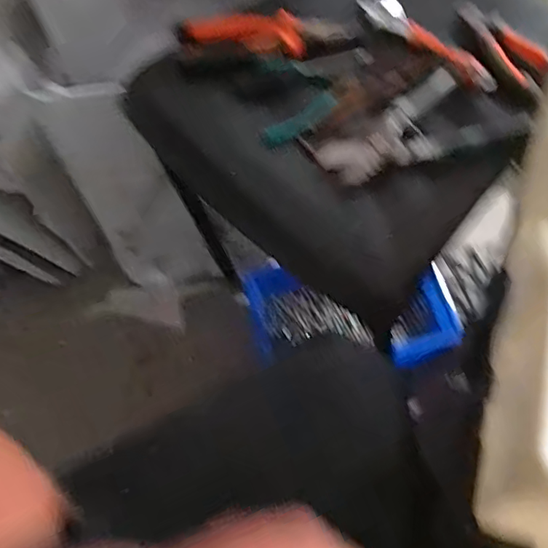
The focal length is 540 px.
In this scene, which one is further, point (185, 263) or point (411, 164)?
point (185, 263)

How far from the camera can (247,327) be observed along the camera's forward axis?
1023 mm

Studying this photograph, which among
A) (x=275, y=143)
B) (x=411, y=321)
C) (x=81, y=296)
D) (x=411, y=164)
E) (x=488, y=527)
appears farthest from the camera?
(x=81, y=296)

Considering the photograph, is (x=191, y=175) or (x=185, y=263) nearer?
(x=191, y=175)

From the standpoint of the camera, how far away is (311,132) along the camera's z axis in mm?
502

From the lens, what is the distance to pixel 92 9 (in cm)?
72.6

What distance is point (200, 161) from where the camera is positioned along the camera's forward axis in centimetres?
59.1

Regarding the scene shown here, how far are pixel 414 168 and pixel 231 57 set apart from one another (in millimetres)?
238

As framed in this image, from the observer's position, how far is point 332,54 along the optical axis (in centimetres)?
55.9

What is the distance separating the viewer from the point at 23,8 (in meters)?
0.76

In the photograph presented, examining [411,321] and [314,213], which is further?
[411,321]

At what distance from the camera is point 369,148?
472 mm

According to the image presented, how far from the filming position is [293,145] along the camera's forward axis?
50.3 centimetres

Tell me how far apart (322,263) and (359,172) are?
0.11 meters

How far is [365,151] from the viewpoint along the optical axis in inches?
18.50

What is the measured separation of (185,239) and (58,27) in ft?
1.17

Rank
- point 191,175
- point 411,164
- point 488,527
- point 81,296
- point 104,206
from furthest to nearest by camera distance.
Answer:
point 81,296 → point 104,206 → point 191,175 → point 411,164 → point 488,527

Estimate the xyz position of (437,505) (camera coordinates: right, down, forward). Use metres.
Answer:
(0.205, 0.284, 0.660)

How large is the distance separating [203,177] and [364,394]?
450mm

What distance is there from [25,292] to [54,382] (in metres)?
0.19

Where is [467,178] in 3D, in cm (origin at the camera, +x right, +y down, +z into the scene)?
(18.1, -8.9, 47.0)

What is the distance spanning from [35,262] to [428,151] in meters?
0.72

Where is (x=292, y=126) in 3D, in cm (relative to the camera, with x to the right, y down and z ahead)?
(2.1, -14.4, 51.0)
